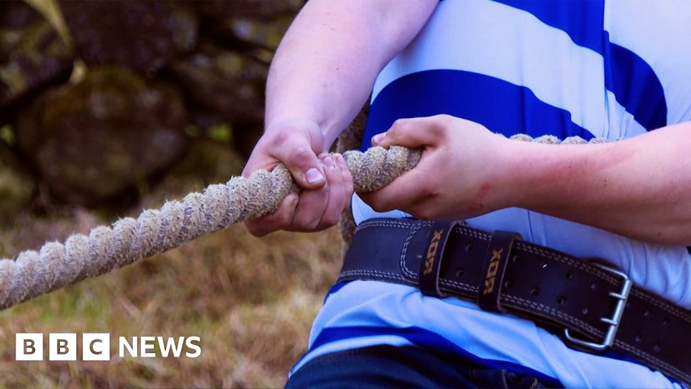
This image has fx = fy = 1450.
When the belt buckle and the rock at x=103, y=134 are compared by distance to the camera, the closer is the belt buckle.
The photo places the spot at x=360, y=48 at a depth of 1.51m.
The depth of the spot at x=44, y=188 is 3.17m.
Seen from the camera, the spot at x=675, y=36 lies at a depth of 1.45m.
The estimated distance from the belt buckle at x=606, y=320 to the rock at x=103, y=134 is 1.81m.
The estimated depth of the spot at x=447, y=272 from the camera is 1.45m.
